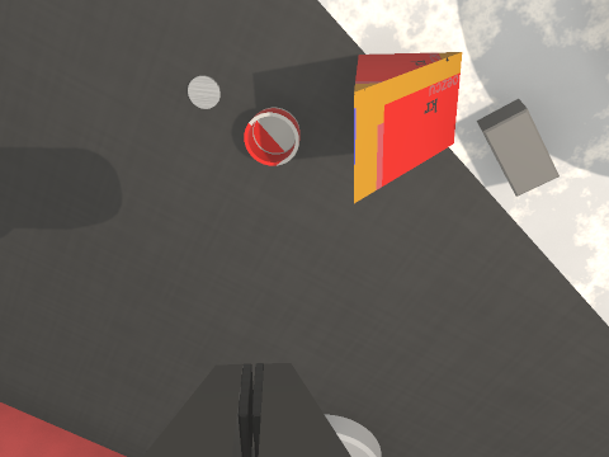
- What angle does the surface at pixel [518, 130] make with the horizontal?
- 0°
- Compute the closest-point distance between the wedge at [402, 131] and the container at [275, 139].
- 3.4 centimetres
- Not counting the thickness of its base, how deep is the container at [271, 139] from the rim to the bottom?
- 1.3 centimetres
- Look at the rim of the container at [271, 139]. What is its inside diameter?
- 2.8 centimetres
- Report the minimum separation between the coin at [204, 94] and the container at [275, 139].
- 2.3 centimetres
